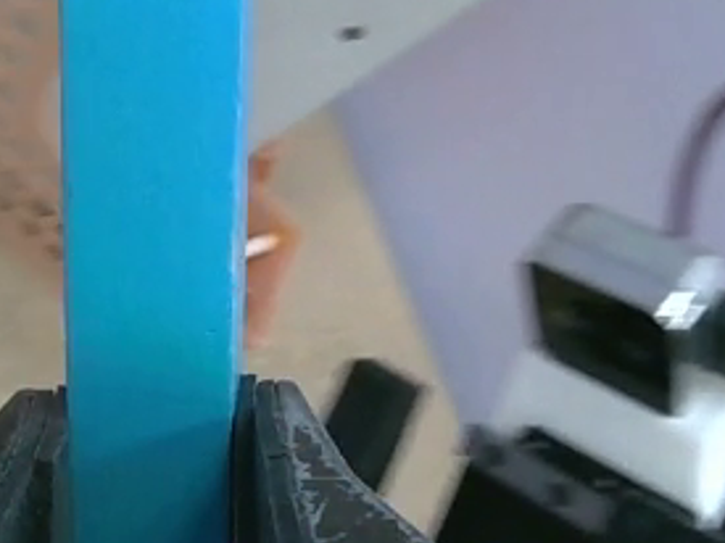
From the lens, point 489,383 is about 90 cm away.
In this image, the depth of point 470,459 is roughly 31 cm.
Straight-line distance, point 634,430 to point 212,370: 19 cm.
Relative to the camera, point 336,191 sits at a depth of 84 cm.
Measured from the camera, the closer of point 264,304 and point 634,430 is point 634,430.
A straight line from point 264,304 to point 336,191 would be 21 cm long.
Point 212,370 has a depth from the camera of 12 cm.
